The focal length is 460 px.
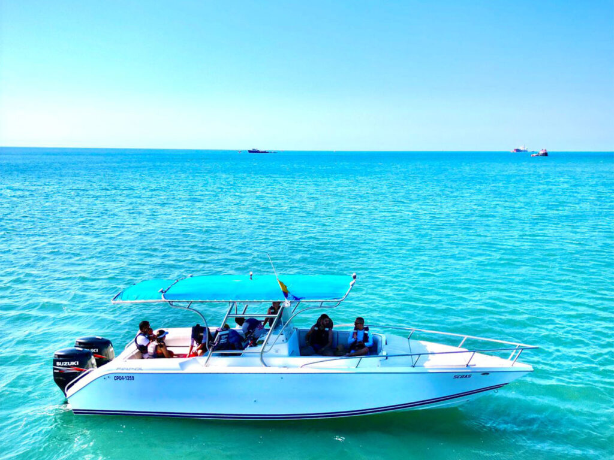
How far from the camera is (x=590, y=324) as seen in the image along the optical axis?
42.2 ft

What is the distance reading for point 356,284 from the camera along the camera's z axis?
645 inches

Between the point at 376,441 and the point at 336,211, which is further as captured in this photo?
the point at 336,211

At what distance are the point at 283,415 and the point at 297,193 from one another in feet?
139

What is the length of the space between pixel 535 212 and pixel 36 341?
3240cm

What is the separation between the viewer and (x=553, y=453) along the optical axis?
804cm

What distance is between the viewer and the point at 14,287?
53.1 ft

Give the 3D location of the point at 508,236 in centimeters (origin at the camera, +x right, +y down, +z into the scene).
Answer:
(1087, 34, 2455)

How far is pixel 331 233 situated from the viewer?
25.5 meters

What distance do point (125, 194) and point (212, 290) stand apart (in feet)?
139

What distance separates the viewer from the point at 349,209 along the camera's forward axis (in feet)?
117

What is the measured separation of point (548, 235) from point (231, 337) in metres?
21.3

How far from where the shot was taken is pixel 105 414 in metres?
8.66

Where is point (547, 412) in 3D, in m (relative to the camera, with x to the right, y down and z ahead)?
(4.83, 3.68, 9.16)

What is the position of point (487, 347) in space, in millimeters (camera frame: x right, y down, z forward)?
(4567, 2971, 11547)

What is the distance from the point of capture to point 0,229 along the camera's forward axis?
26.8 meters

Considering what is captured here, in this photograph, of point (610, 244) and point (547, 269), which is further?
point (610, 244)

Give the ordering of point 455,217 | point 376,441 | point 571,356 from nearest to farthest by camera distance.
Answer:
point 376,441 < point 571,356 < point 455,217

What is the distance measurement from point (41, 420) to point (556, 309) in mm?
13905

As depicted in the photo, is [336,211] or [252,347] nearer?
[252,347]

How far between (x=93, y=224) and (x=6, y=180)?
159 feet

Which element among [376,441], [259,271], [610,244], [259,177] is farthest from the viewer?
[259,177]

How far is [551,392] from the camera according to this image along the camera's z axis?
32.1 feet
